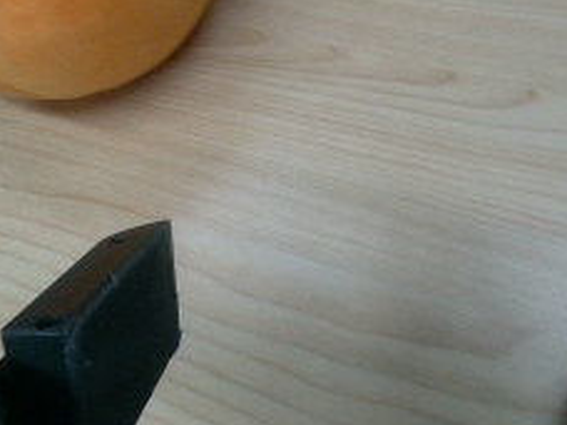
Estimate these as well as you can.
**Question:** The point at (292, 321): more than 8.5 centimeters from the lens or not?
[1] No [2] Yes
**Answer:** [2] Yes

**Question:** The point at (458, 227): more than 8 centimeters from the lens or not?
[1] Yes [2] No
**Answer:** [1] Yes

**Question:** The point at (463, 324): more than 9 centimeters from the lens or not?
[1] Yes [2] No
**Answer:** [1] Yes

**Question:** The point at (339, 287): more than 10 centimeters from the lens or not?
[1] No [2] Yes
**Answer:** [2] Yes

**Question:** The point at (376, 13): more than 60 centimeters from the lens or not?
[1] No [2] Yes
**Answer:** [1] No

